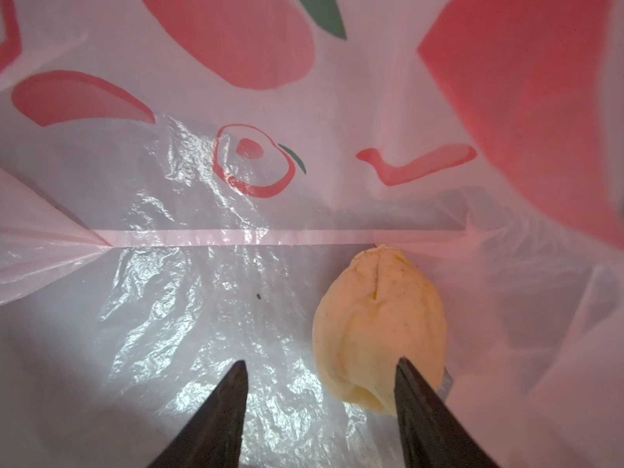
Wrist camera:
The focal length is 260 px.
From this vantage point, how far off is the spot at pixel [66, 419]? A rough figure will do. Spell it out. One hundred fifty-six millimetres
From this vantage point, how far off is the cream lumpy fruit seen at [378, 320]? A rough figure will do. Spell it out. One hundred twenty-six millimetres
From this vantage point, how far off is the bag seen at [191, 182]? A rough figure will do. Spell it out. One hundred seventy-nine millimetres
